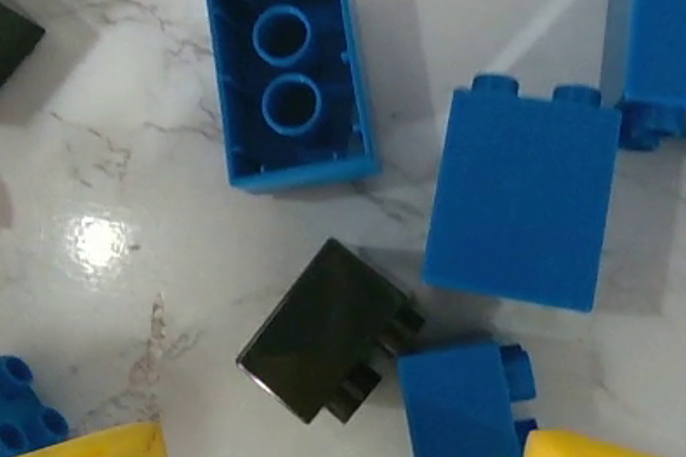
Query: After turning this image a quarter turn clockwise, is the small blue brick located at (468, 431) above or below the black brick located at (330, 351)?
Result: Below.
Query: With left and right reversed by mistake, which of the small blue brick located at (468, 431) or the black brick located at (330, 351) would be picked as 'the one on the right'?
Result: The black brick.
